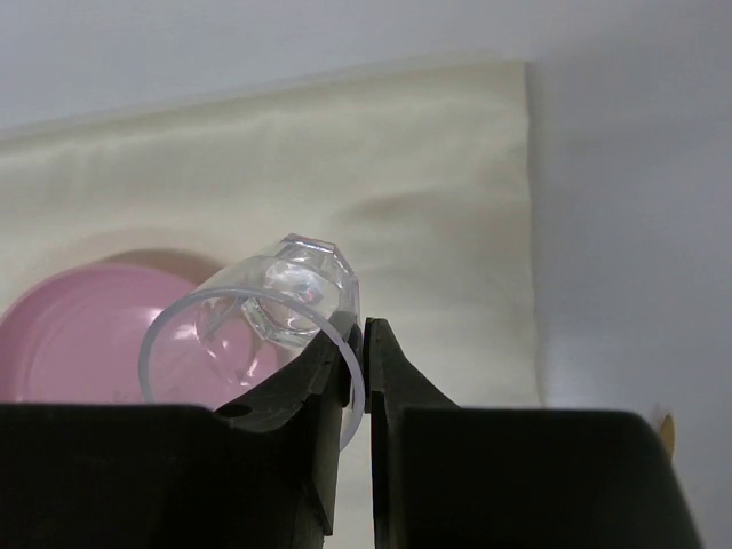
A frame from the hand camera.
Tell me the distance from the camera to pixel (102, 286). Report lengths in centimeters. A rough figure will do.
27
Which is closest to the camera between pixel (412, 398) and pixel (365, 305)?
pixel (412, 398)
Estimate how far from the lens pixel (635, 53) is. Report lengths in centimeters. A rough figure will do.
23
Would you say pixel (12, 277) lies more than 51cm from where the camera is? Yes or no?
no
distance pixel (365, 305) and pixel (12, 277)
Report lengths in centimeters. A rough figure will do.
22
